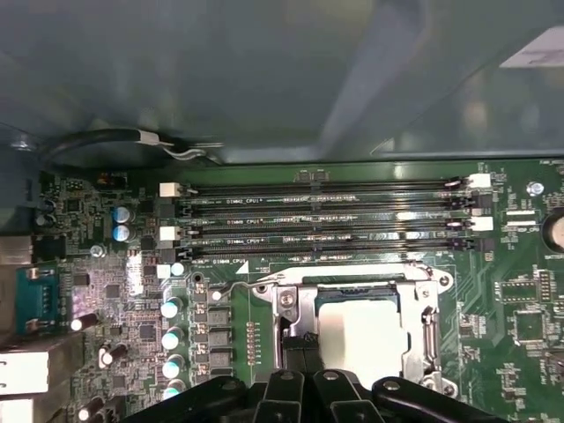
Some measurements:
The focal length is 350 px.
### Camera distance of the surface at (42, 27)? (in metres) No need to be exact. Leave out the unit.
0.07

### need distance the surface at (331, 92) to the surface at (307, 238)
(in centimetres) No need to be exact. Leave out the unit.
9

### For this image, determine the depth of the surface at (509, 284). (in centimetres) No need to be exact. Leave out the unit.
18

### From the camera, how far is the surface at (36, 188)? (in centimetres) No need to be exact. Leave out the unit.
14

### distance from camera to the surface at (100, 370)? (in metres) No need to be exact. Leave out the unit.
0.17

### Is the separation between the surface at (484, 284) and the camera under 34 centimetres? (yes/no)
yes

